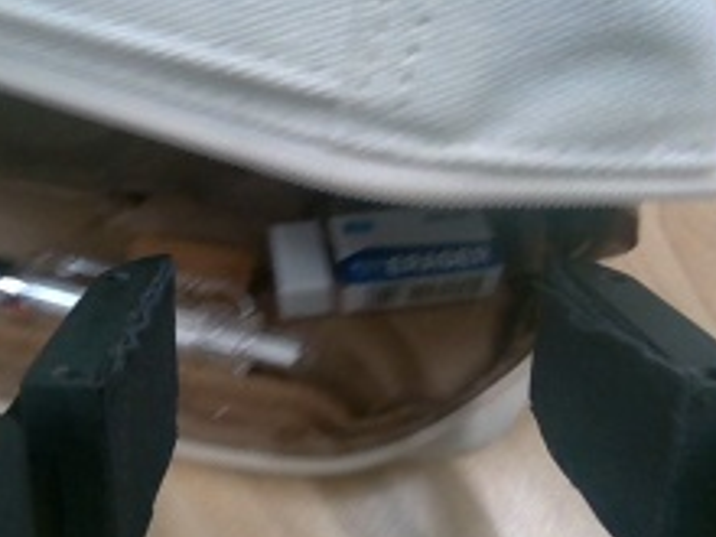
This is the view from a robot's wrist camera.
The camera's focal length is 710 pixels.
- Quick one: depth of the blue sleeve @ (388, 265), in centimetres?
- I'd say 13.9cm.
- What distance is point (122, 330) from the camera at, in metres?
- Close to 0.077m.
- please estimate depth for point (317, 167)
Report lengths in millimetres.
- That's 90mm.
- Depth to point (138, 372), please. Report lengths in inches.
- It's 3.0in away.
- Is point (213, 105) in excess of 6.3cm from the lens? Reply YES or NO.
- YES
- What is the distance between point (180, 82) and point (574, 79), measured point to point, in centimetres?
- Close to 4.9cm.
